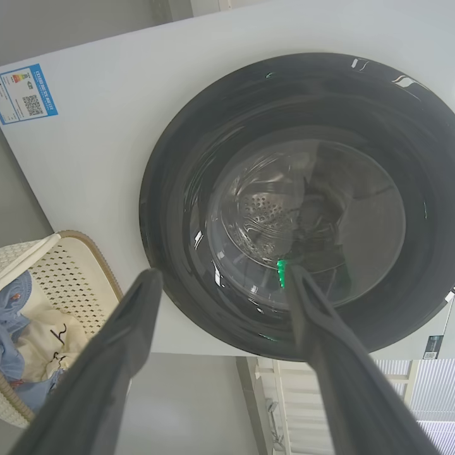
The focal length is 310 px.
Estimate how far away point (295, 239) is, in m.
0.515
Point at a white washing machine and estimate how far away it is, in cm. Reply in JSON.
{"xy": [342, 138], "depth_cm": 38.3}
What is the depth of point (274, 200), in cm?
49.2
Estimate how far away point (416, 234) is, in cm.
41.8
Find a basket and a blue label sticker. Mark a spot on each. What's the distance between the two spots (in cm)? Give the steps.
Basket: pixel (64, 263), depth ≈ 49.9 cm
Blue label sticker: pixel (19, 95), depth ≈ 41.3 cm
Offset across the image ≈ 23.8 cm
Depth offset = 49.9 - 41.3 = 8.6 cm
Total distance = √(offset across the image² + depth offset²) = √(23.8² + 8.6²) = 25.3 cm
